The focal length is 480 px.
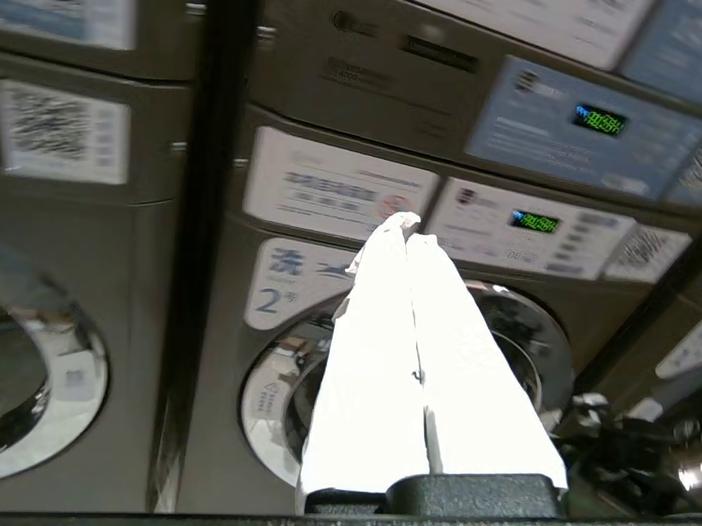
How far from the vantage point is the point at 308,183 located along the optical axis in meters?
0.505

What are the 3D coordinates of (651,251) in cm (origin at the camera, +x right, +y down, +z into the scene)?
(41.9, -1.6, 64.2)

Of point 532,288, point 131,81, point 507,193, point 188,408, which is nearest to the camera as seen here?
point 131,81

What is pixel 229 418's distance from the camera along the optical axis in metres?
0.761

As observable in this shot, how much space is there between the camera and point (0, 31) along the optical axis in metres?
0.386

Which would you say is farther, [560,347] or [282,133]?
[560,347]

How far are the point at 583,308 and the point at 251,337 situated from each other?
493 millimetres

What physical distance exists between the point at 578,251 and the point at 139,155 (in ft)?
1.760

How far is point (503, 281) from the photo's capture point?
0.628 metres

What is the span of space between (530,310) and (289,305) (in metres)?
0.351

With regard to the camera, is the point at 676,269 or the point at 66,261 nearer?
the point at 66,261

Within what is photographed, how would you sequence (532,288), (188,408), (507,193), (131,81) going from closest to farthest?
(131,81) < (507,193) < (532,288) < (188,408)

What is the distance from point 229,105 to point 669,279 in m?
0.701

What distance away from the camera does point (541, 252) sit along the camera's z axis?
0.598 meters

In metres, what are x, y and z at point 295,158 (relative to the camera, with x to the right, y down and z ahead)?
(-0.055, -0.106, 0.485)

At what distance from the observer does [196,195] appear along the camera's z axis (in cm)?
56.9

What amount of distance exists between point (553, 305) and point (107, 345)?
2.076 feet

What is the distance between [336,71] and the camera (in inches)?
17.05

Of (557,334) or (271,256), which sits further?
(557,334)

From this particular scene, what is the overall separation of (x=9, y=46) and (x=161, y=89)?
118 millimetres

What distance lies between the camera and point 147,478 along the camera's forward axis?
2.957 ft

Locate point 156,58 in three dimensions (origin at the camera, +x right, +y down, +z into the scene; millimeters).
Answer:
(-172, -182, 423)

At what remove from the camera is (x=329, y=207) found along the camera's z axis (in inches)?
20.69
